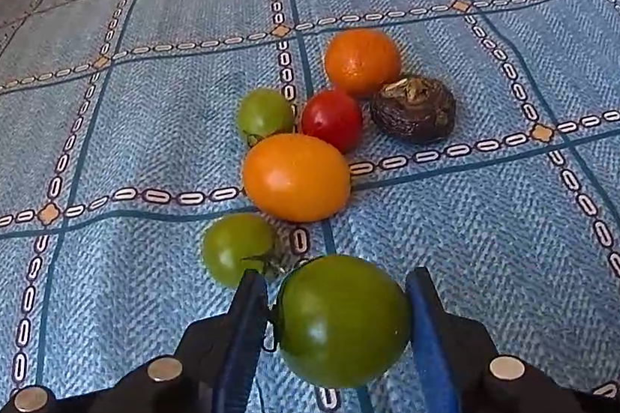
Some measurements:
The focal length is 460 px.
Prompt: I'm wondering whether the dark brown fruit located at <413, 106> is less wide than 7 cm. True or false?
Response: true

Prompt: Who is nearer to the camera, the orange tomato located at <295, 178> or the mandarin located at <361, 59>?
Response: orange tomato

Prompt: How much distance separates the camera from the red tomato located at <330, 118>? (Unit: cm)
Response: 20.8

Prompt: I'm trying to figure out if the small green tomato located at <236, 246> or the large green tomato located at <345, 320> is closer to the camera. Which?
Response: large green tomato

